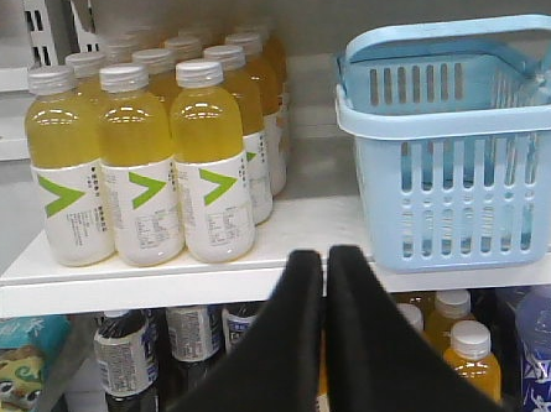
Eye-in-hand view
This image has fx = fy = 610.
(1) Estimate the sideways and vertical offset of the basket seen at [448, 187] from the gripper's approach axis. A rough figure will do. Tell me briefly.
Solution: You'd move 11 cm right and 15 cm down.
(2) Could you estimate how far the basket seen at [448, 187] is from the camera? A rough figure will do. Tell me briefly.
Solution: About 49 cm.
